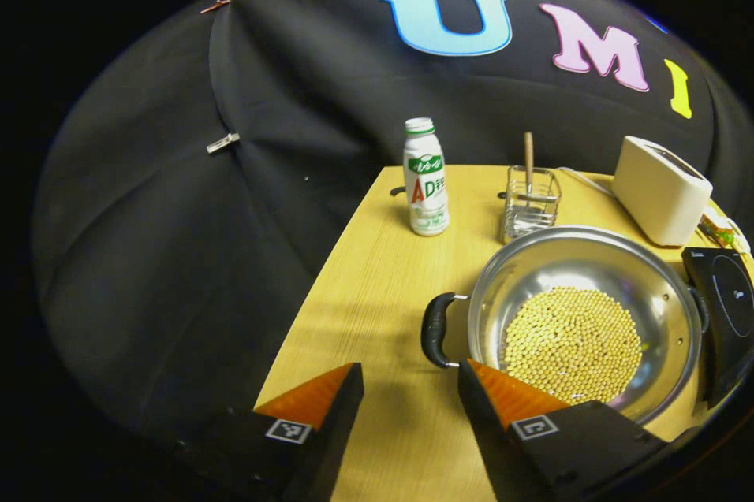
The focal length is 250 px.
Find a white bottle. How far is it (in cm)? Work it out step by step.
Location: (425, 176)
Endpoints: (404, 178), (445, 175)
Apparent size = √((445 − 404)² + (178 − 175)²) = 41 px
True size ≈ 5.6 cm
Distance from the camera = focal length × true size / apparent size = 250 × 5.6 / 41 = 34.1 cm
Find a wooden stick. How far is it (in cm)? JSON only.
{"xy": [529, 160], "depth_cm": 34.2}
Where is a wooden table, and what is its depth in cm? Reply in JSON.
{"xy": [382, 277], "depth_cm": 33.6}
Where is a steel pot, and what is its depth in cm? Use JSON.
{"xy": [584, 269], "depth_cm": 28.3}
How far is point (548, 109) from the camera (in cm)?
50.2
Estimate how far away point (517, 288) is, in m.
0.283
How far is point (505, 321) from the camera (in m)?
0.267
